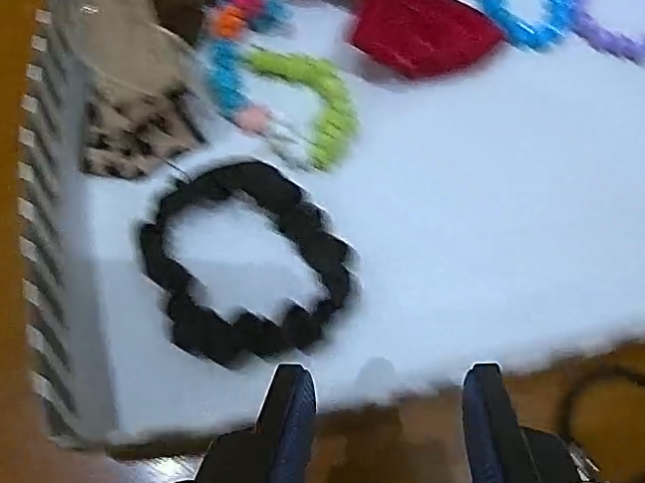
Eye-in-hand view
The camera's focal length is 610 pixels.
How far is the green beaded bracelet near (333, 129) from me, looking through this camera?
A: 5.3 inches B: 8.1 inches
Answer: B
